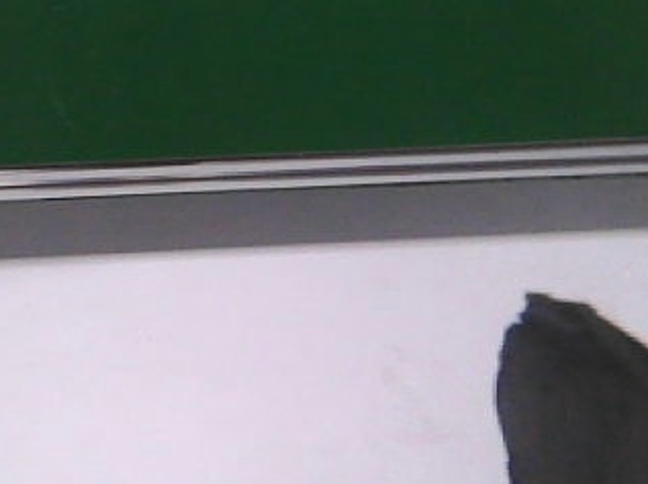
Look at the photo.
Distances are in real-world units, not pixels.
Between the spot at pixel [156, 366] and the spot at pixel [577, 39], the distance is 19.5 cm.
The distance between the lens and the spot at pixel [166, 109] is 33.7 cm.
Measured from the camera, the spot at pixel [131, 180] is 32.8 cm away.
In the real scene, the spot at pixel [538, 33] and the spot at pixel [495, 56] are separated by 2.1 cm, point to point.
